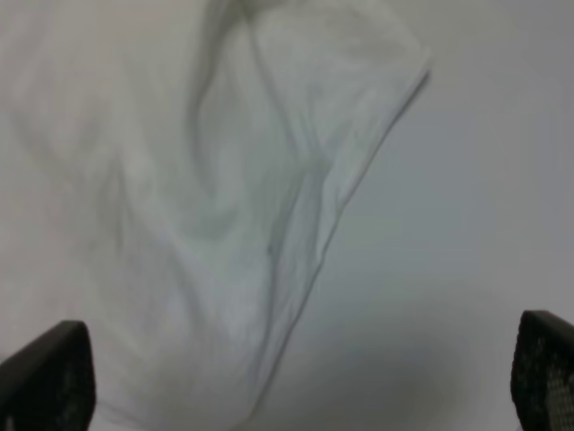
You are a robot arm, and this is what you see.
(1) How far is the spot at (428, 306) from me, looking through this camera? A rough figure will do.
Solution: About 0.34 metres
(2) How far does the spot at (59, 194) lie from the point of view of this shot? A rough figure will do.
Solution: About 0.21 metres
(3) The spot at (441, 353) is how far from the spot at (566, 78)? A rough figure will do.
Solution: About 0.19 metres
